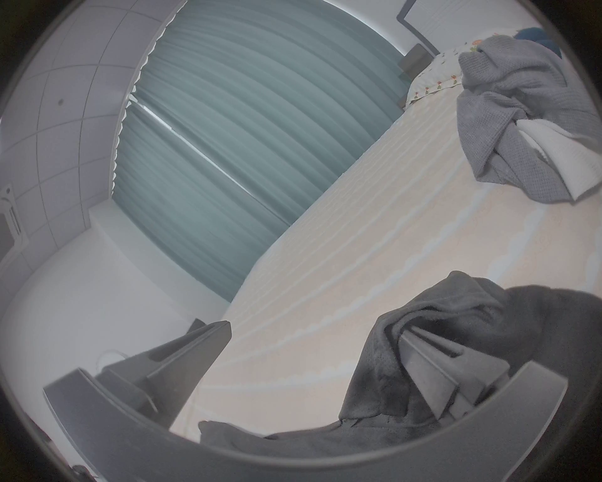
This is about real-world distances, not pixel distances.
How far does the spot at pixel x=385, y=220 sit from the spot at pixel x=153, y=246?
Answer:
268cm
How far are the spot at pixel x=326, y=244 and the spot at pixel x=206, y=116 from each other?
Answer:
155cm
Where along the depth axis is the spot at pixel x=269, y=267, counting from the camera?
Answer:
78cm
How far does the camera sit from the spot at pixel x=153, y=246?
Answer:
178cm
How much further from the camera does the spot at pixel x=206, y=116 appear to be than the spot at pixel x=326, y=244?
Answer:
67cm
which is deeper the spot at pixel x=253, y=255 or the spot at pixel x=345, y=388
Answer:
The spot at pixel x=253, y=255
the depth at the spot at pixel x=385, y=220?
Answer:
26cm
